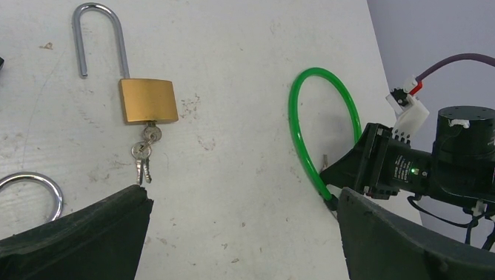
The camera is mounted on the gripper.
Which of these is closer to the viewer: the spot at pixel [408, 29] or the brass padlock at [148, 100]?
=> the brass padlock at [148, 100]
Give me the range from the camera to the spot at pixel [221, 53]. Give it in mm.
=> ~432 mm
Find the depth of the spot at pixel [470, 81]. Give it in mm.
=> ~652 mm
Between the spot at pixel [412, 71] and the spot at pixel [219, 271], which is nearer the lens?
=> the spot at pixel [219, 271]
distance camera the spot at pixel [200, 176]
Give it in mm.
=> ~376 mm
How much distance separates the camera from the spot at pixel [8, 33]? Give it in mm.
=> ~285 mm
